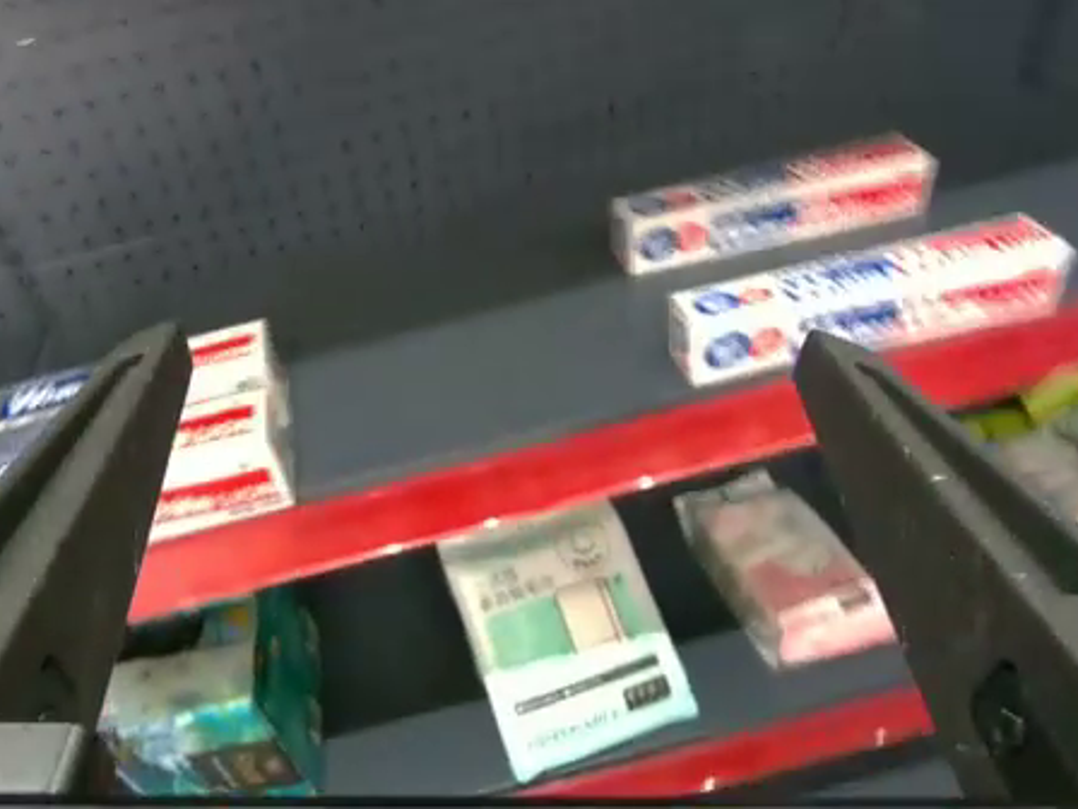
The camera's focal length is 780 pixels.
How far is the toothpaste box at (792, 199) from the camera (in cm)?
50.9
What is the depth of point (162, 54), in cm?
56.2
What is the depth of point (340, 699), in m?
0.774
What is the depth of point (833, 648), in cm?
71.5
